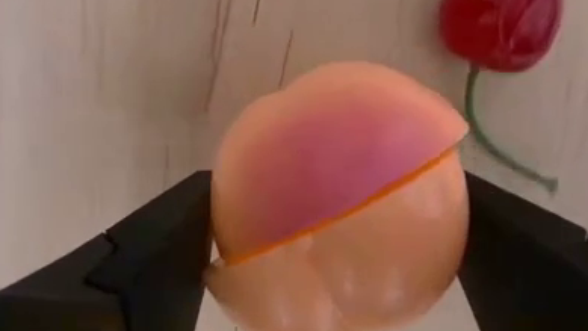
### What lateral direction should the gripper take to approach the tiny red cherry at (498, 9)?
Right.

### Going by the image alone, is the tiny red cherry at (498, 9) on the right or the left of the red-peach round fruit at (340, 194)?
Right.

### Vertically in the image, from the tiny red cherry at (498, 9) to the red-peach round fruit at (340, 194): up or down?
Down.

